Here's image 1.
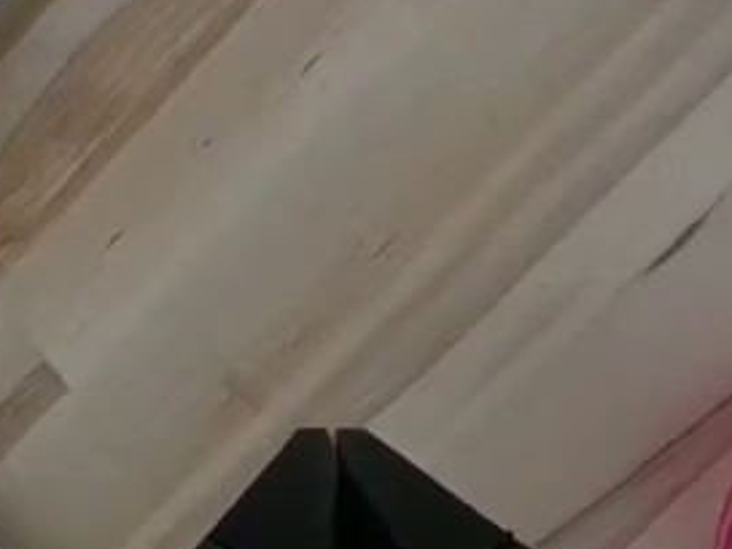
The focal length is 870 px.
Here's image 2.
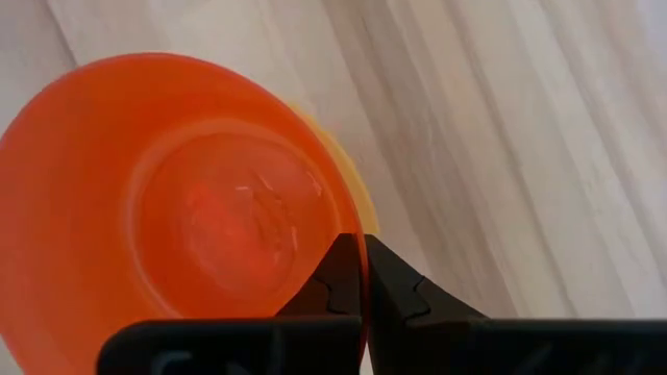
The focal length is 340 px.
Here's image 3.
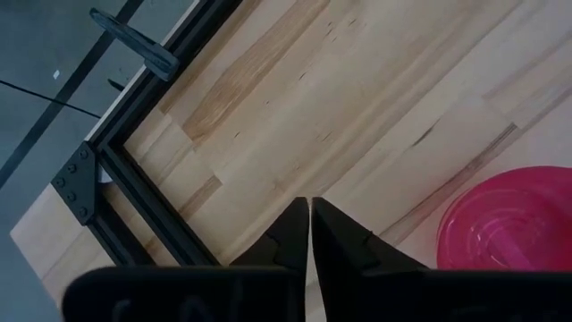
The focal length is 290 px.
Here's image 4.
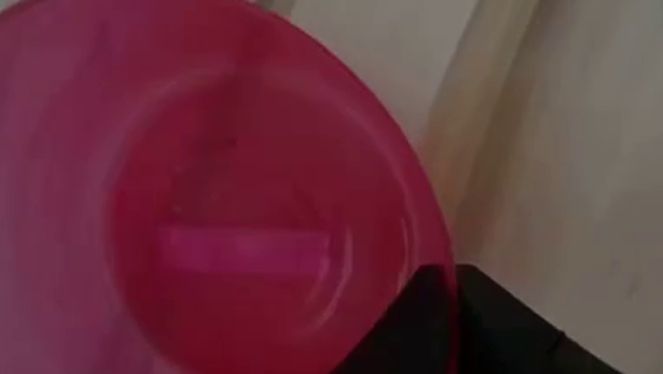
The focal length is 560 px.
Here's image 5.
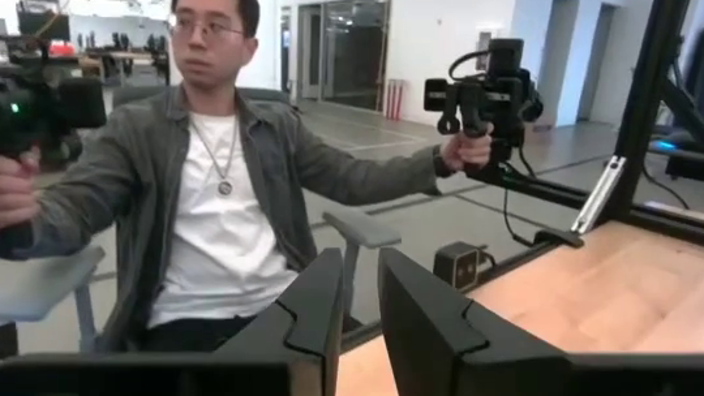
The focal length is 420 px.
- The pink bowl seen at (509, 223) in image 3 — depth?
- Estimated at 8.4 in.
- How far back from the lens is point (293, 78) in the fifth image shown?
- 203.6 in or so.
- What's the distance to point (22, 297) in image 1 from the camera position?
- It's roughly 10.5 in from the lens.
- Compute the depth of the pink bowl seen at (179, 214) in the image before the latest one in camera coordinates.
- Looks like 5.5 in.
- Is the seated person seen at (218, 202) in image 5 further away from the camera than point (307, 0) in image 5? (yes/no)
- No.
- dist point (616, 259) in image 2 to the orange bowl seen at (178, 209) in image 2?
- It's about 7.4 in.
